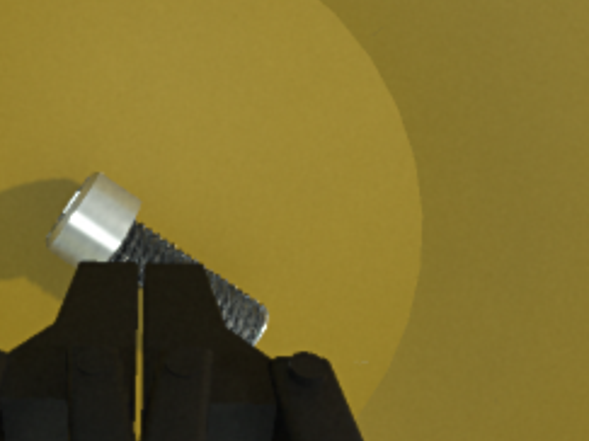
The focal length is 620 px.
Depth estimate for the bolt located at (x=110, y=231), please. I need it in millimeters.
113 mm

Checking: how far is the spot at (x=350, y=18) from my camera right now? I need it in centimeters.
13.3 cm

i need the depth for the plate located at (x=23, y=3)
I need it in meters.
0.114 m

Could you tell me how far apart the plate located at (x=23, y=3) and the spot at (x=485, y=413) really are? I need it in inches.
5.2 in

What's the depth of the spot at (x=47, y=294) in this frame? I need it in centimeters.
13.0 cm

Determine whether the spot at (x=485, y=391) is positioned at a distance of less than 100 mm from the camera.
No

